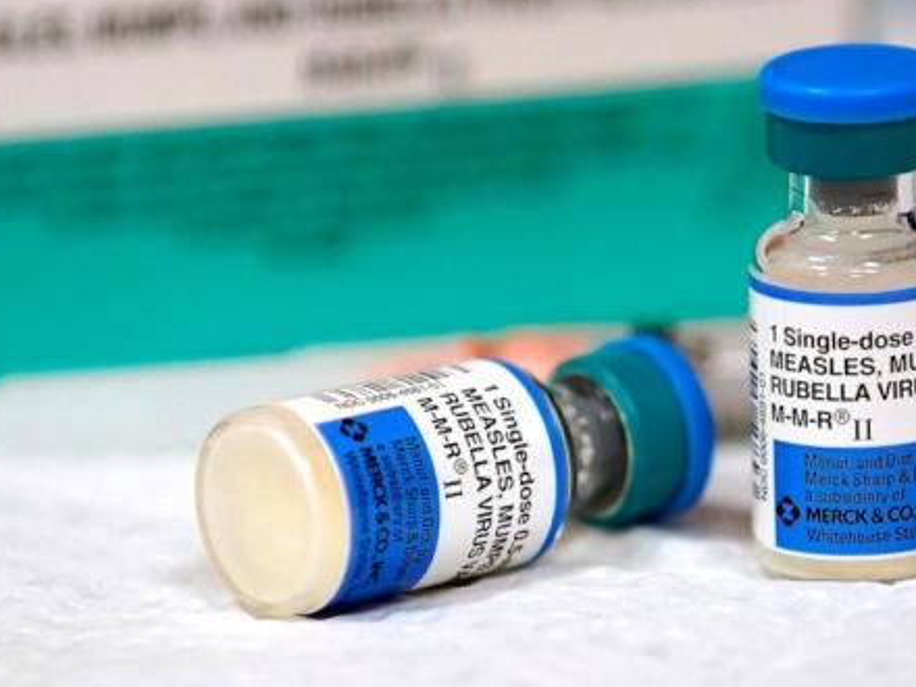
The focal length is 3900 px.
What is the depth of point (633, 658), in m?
0.28
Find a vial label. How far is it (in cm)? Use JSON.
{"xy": [856, 419], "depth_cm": 28.1}
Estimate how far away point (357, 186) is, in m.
0.34
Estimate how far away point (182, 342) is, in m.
0.34
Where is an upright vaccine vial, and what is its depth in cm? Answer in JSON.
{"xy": [854, 323], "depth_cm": 27.9}
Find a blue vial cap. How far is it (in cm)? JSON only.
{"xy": [652, 425], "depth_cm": 29.7}
